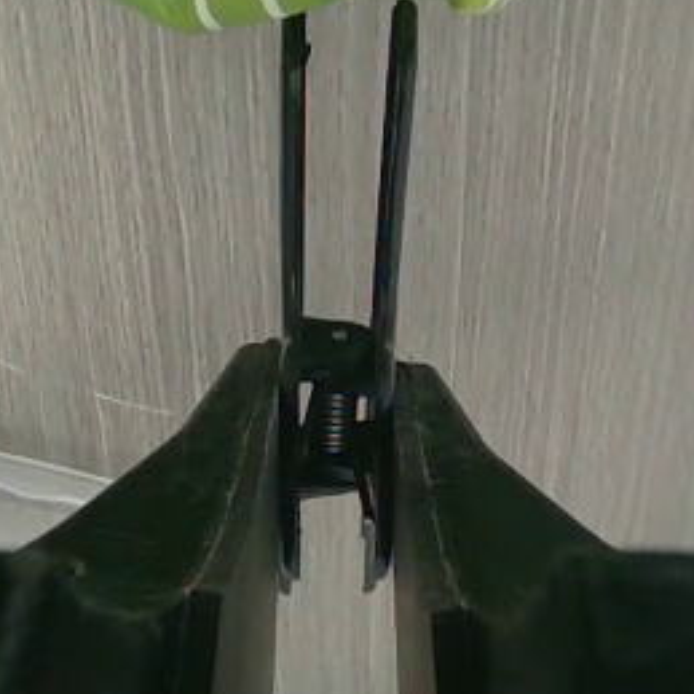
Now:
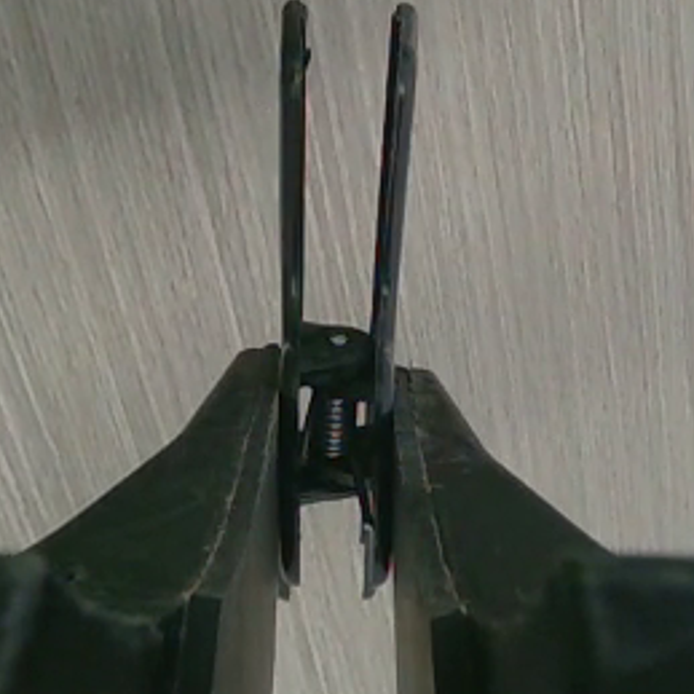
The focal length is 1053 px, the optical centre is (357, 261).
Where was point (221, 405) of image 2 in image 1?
on the gripper
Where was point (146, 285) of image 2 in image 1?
hidden
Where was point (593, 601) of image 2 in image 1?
on the gripper
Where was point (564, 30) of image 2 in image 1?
out of view
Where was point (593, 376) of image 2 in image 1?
out of view
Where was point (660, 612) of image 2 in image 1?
on the gripper
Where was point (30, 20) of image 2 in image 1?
out of view
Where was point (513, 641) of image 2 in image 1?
on the gripper
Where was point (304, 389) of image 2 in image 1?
on the gripper
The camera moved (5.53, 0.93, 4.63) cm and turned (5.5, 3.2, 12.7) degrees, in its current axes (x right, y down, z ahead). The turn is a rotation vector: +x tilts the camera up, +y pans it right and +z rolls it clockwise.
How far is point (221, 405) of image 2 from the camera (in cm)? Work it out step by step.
Match in image 1: it moves with the camera, so can't triangulate
Estimated depth ≈ 12.2 cm
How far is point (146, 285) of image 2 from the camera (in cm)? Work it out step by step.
Match in image 1: hidden, so can't triangulate
Estimated depth ≈ 30.2 cm
